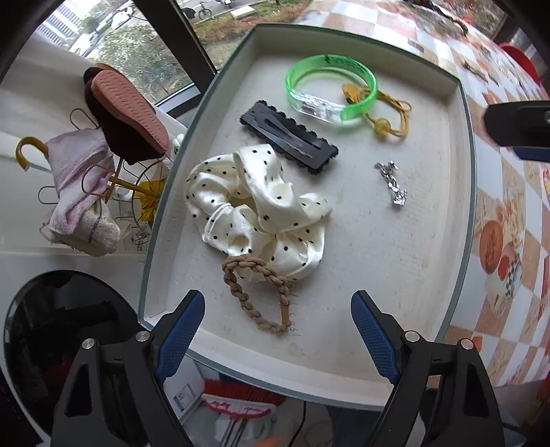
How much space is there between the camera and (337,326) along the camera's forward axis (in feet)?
0.453

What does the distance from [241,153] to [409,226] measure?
125 millimetres

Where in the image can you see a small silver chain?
(392,182)

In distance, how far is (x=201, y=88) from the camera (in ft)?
1.915

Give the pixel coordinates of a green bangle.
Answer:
(329, 89)

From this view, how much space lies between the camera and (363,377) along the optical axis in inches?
5.25

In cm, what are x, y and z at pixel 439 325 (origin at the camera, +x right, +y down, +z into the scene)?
(11.0, 6.2, 10.4)

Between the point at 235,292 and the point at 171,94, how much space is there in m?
0.882

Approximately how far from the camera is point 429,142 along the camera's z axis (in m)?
0.135

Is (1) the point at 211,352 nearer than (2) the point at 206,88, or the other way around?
(1) the point at 211,352

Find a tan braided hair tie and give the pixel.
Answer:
(256,292)

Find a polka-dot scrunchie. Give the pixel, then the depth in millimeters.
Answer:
[261,209], 104 millimeters

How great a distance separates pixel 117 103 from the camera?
21.4cm

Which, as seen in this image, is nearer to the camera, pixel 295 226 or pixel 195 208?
pixel 295 226

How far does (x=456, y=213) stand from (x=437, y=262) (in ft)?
0.139

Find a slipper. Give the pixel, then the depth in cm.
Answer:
[127, 106], 23.7 cm

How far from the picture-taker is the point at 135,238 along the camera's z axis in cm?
67.8

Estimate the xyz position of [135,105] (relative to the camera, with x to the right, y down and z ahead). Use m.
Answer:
(-0.251, -0.229, 0.259)

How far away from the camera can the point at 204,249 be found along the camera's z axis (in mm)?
156

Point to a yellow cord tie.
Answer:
[388,116]

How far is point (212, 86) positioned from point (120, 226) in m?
0.414

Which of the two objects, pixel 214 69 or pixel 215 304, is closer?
pixel 215 304

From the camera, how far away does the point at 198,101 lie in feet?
2.099
